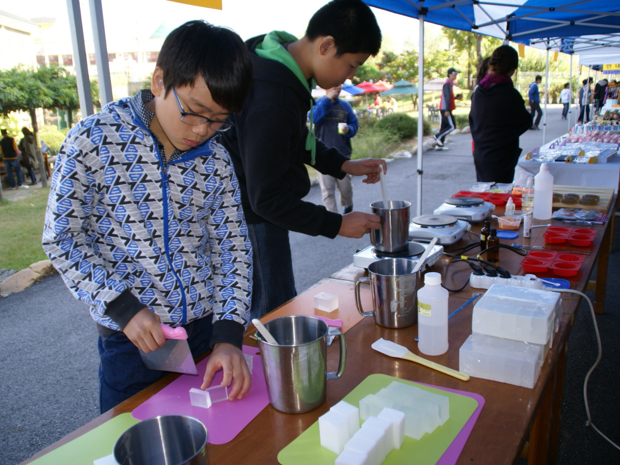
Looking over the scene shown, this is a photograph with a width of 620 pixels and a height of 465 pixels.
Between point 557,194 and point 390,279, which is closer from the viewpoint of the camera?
point 390,279

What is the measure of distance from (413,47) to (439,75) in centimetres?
211

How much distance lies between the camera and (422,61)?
4.33 meters

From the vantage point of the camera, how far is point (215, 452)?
0.90 metres

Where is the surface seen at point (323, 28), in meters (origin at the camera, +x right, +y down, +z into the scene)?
(0.05, -0.72, 1.64)

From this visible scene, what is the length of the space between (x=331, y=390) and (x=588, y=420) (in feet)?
6.07

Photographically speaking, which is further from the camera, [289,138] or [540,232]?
[540,232]

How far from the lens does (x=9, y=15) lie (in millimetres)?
4481

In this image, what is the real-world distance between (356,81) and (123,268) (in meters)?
21.6

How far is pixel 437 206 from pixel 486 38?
22.9 meters

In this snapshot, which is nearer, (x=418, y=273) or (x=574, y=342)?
(x=418, y=273)

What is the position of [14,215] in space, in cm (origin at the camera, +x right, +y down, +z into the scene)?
(-338, -20, 532)

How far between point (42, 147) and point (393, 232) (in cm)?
512

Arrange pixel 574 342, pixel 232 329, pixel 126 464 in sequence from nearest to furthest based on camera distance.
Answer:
pixel 126 464 → pixel 232 329 → pixel 574 342

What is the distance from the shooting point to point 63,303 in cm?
412

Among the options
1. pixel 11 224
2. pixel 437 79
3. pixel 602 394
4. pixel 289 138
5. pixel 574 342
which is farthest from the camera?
pixel 437 79

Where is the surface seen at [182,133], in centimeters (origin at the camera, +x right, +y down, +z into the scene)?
(-31, -24, 114)

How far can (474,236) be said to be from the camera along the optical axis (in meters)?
2.21

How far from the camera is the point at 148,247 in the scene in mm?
1151

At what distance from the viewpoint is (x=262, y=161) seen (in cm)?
154

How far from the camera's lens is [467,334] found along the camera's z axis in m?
1.33

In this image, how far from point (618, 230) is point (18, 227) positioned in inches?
269

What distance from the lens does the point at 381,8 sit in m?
3.94
